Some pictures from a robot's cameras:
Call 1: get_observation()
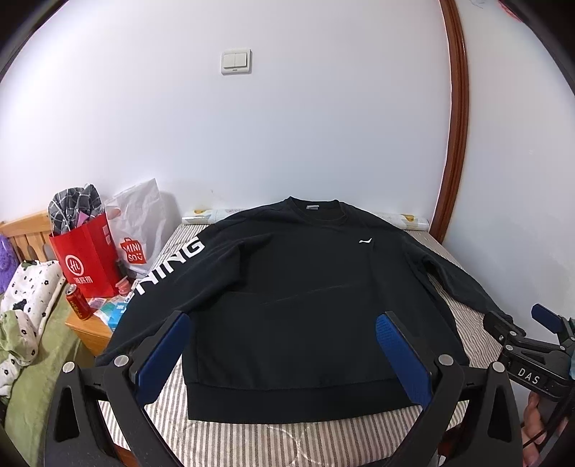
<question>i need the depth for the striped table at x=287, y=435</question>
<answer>Approx. 19.9 centimeters.</answer>
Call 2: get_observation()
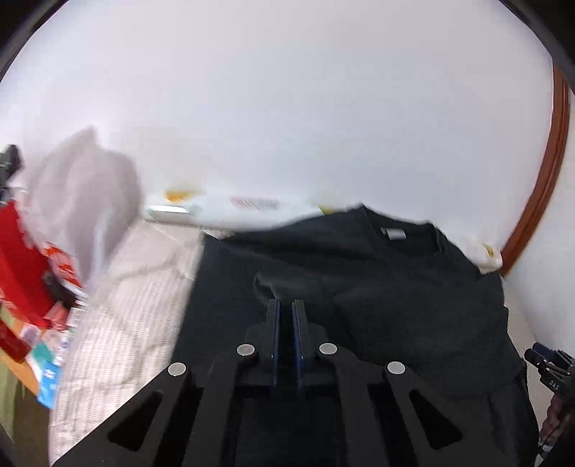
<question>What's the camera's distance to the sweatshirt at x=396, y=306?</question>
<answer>Approx. 22.5 centimeters.</answer>
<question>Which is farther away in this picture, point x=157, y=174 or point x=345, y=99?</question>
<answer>Point x=157, y=174.</answer>
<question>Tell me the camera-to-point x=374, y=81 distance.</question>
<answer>Approx. 23.9 centimeters.</answer>
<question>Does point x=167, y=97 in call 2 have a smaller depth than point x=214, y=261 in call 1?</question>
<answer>Yes.</answer>
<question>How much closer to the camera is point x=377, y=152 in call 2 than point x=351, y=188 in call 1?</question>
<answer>38.0 centimeters.</answer>
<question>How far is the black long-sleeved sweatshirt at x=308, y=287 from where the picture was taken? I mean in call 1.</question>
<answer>Approx. 43.7 centimeters.</answer>
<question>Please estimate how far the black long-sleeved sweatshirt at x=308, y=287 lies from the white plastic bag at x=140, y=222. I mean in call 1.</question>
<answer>Approx. 52.6 centimeters.</answer>
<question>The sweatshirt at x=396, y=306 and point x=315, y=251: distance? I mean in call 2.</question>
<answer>Approx. 12.5 centimeters.</answer>
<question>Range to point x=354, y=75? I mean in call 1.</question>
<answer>Approx. 50.1 centimeters.</answer>
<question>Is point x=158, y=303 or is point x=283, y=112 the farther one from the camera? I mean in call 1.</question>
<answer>Point x=283, y=112.</answer>
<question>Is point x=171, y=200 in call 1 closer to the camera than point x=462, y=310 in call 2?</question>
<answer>No.</answer>
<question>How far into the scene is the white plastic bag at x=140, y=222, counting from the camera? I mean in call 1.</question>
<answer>Approx. 57.2 centimeters.</answer>
